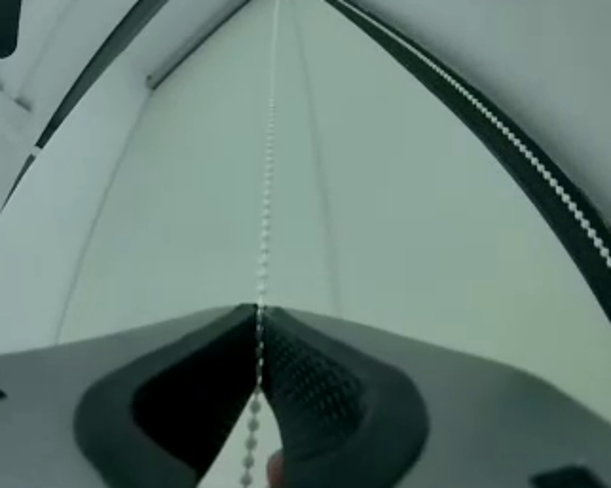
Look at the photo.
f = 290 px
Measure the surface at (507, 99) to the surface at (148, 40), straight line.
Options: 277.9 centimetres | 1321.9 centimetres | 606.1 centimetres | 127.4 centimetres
127.4 centimetres
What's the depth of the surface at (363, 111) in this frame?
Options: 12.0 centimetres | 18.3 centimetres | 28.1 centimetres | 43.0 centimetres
28.1 centimetres
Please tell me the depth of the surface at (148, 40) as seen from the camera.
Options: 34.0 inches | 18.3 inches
34.0 inches
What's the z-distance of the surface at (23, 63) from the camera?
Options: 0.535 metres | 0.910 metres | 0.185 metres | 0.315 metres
0.910 metres
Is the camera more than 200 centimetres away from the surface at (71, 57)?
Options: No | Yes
No
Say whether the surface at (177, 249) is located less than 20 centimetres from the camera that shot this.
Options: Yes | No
No
